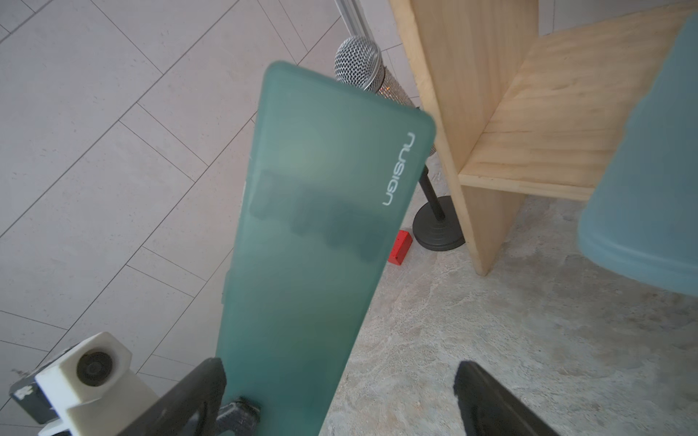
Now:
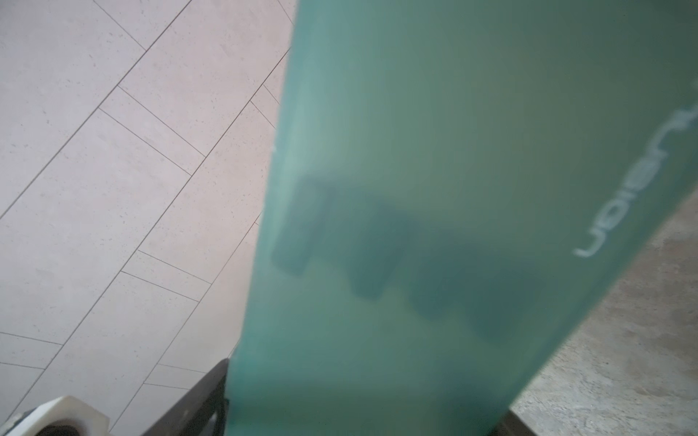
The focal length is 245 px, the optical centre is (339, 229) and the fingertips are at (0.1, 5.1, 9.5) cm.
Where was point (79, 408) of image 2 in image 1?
[112, 341]
